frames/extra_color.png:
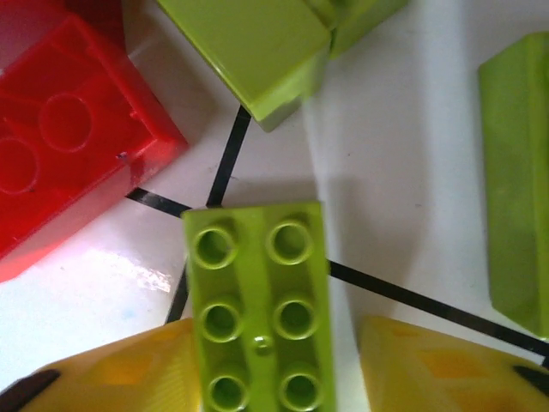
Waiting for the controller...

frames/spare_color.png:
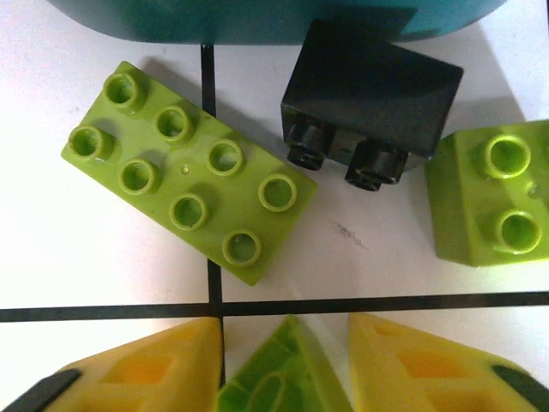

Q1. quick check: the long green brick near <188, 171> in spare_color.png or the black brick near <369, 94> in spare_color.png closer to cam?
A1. the black brick

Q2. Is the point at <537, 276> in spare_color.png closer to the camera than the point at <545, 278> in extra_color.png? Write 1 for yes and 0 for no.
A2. 0

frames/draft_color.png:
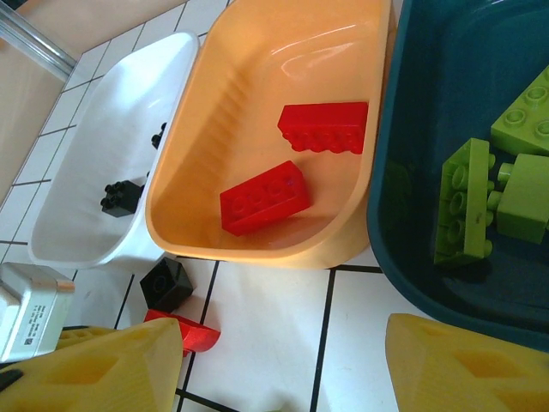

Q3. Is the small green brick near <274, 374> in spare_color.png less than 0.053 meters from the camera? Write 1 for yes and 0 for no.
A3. 0

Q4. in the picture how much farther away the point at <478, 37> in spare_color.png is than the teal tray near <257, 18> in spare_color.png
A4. 0.020 meters

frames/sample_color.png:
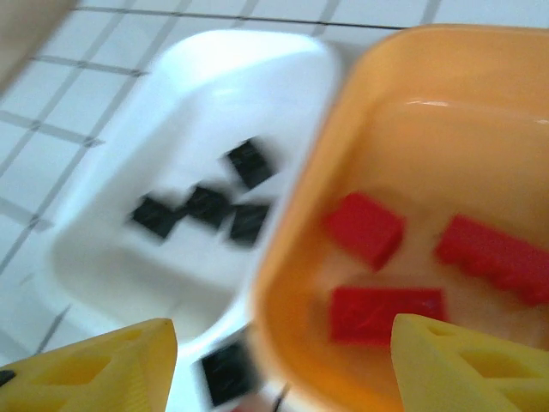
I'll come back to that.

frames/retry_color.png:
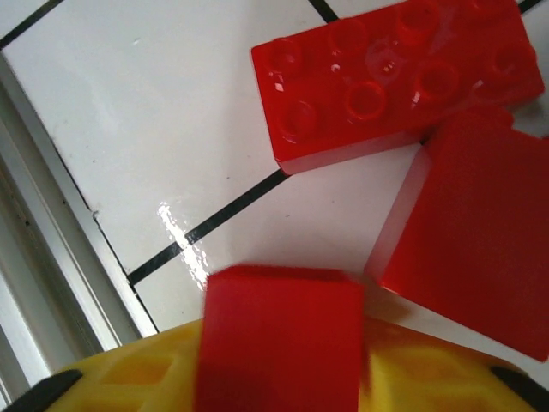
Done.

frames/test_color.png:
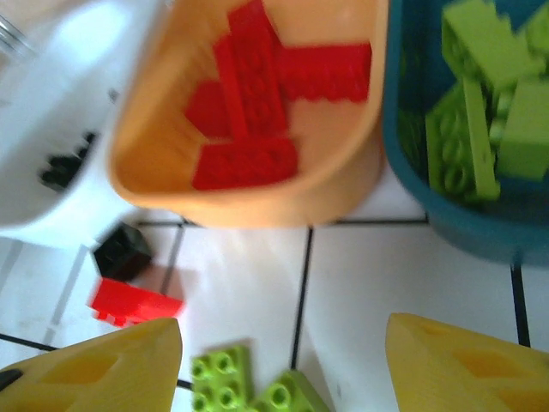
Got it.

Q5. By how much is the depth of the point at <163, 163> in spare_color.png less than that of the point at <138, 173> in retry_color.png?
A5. 0.022 meters

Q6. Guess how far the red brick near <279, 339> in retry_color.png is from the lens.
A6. 0.066 meters

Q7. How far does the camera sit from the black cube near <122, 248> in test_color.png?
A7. 0.230 meters

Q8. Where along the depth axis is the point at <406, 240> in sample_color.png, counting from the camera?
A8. 0.232 meters

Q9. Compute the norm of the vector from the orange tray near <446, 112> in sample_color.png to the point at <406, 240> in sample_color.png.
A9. 0.109 meters

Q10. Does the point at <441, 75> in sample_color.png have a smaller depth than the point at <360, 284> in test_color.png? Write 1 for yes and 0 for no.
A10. 0

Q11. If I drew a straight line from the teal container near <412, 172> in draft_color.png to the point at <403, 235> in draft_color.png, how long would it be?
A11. 0.041 meters

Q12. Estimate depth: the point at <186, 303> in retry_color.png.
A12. 0.103 meters

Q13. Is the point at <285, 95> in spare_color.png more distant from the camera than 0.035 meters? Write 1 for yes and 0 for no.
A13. 1

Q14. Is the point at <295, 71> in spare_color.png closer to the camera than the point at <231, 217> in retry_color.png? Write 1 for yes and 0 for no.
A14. 1

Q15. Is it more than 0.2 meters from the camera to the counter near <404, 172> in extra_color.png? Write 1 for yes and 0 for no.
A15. 0

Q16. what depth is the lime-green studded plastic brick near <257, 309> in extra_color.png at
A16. 0.079 meters

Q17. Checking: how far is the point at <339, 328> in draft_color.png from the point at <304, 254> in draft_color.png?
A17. 0.067 meters

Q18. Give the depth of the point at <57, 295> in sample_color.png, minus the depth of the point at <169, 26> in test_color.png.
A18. -0.035 meters

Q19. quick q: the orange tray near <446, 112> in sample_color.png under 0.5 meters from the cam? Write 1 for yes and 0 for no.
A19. 1

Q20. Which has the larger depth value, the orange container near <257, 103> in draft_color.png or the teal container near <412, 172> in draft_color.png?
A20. the orange container

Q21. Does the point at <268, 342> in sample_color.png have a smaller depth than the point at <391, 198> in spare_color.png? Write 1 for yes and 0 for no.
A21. 0

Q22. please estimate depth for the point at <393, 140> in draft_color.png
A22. 0.168 meters

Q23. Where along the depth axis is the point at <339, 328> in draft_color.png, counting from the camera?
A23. 0.204 meters

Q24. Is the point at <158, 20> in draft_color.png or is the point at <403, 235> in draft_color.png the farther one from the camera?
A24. the point at <158, 20> in draft_color.png

